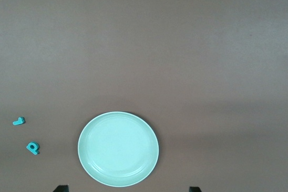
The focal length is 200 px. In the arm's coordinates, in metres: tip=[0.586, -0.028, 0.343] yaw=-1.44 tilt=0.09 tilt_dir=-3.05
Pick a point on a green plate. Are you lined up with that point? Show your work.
Green plate: pixel (118, 149)
Where the gripper would land: (138, 112)
Offset right in the image: about -0.054 m
Offset up in the image: about -0.094 m
Image right, in the arm's axes = (cos(yaw), sin(yaw)) = (cos(-1.44), sin(-1.44)) = (0.130, -0.991)
Image up, in the arm's axes = (-sin(yaw), cos(yaw)) = (0.991, 0.130)
Move = offset right * image right + offset up * image up = -0.054 * (0.130, -0.991) + (-0.094) * (0.991, 0.130) = (-0.100, 0.041) m
Goal = tip + move = (0.586, -0.028) + (-0.100, 0.041) = (0.486, 0.013) m
Distance to move = sqrt((-0.100)^2 + 0.041^2) = 0.108 m
Lined up (within 0.02 m)? 0.108 >= 0.02, so no
